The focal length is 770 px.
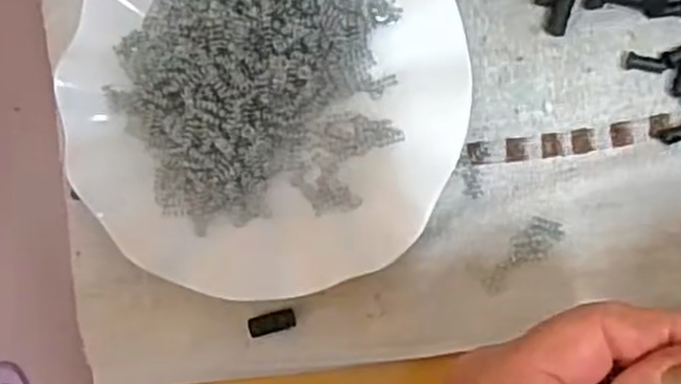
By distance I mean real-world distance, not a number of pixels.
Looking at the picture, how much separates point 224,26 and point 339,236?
0.110 metres

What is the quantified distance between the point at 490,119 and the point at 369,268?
0.293 ft

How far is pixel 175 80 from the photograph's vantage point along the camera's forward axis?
0.354 metres

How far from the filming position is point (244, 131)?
1.161 ft

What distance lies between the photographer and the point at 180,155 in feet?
1.180

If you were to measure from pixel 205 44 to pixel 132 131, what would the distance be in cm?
5.4

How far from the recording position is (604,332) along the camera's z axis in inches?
9.23

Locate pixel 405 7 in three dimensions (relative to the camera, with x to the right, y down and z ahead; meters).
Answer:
(0.030, -0.083, 0.348)

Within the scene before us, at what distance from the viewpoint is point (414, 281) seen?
0.346 metres

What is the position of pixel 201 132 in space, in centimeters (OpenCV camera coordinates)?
(-6.4, -2.7, 35.3)

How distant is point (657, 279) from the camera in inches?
13.07

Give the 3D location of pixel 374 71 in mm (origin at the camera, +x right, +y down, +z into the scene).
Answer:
(16, -56, 356)

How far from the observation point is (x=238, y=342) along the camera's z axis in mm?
354

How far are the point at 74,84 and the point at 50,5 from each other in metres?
0.062

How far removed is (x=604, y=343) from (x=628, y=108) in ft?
0.483

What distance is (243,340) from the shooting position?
354 mm

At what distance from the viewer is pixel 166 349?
359 millimetres

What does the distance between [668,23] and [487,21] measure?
8.1 centimetres
